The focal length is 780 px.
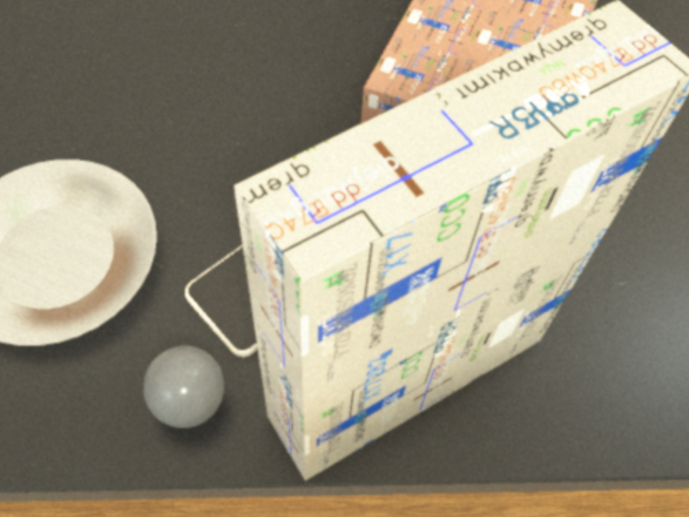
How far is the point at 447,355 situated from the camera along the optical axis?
495 mm

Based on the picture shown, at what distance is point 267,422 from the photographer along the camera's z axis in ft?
1.859

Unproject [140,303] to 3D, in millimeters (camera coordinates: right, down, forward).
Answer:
(-162, 36, 610)

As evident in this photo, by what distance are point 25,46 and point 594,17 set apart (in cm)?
58.2

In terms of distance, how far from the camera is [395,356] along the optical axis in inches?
17.22

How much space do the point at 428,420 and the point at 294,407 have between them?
16.1 centimetres

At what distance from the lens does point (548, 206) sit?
38.4 cm

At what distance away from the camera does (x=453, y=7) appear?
70.2 cm

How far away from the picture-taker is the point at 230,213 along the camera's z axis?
656 millimetres

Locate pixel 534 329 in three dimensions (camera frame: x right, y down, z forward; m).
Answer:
(0.133, 0.050, 0.568)

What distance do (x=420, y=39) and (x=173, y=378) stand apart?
363mm

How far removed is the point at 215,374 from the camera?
537 millimetres

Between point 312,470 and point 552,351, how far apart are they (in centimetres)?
20.3

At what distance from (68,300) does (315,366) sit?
30.6 cm

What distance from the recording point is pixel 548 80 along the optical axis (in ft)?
1.150

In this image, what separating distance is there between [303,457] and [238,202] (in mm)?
234

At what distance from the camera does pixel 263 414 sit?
0.570 m

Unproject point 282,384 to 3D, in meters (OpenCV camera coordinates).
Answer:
(-0.035, 0.071, 0.443)
